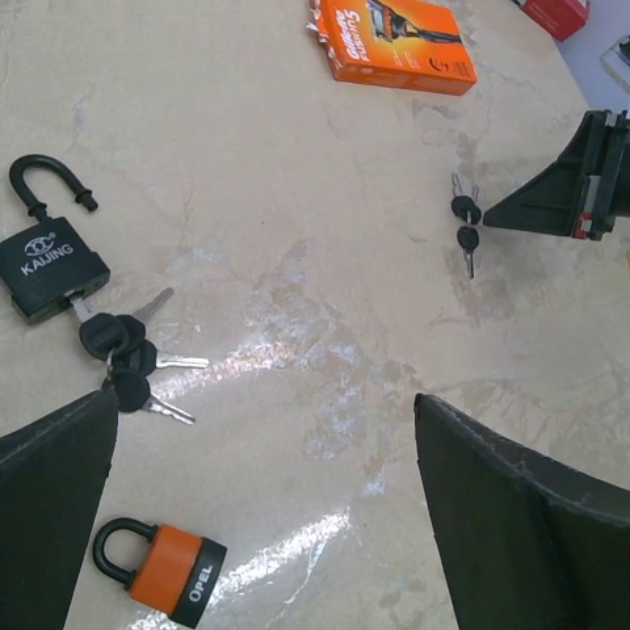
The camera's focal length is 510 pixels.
If the robot picked up the black KAIJING padlock located at column 45, row 265, it would carry it to the orange padlock located at column 176, row 576 by moving it to the right in the frame.
In image coordinates, the gripper lies on the following side of the key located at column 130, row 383: right.
In image terms, the vertical direction the black KAIJING padlock located at column 45, row 265 must move to reach the orange padlock located at column 176, row 576 is down.
Along the image's vertical axis, the key is displaced from the orange padlock located at column 176, row 576 in this direction: up.
